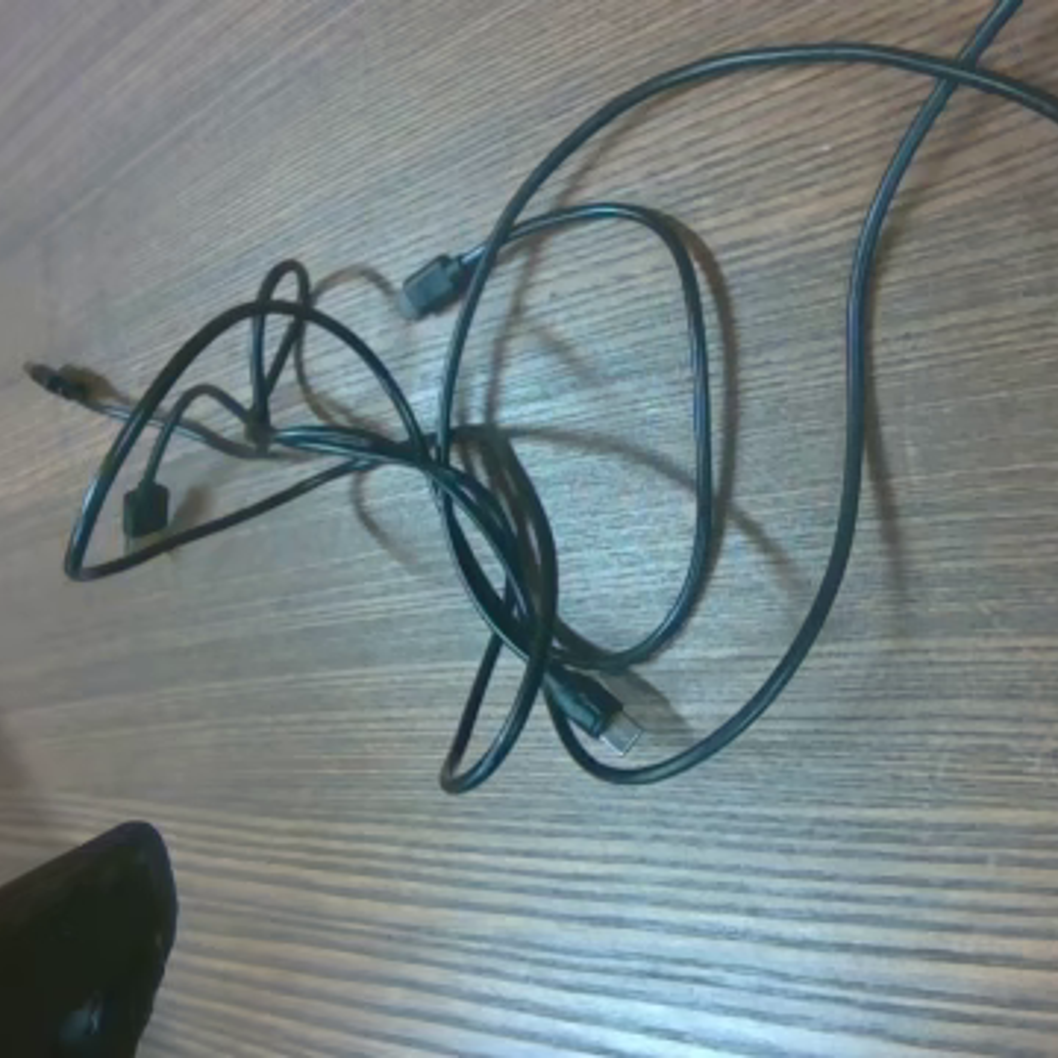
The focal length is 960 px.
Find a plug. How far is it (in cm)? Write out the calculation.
Location: (577, 692)
Endpoints: (550, 668), (633, 743)
Span in pixels = √((633 - 550)² + (743 - 668)²) = 112 px
Real span ≈ 2.8 cm
Distance = focal length × real span / span in pixels = 960 × 2.8 / 112 = 24.0 cm
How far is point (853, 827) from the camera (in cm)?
20.2
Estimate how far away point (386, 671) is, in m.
0.277
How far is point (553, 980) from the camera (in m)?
0.248
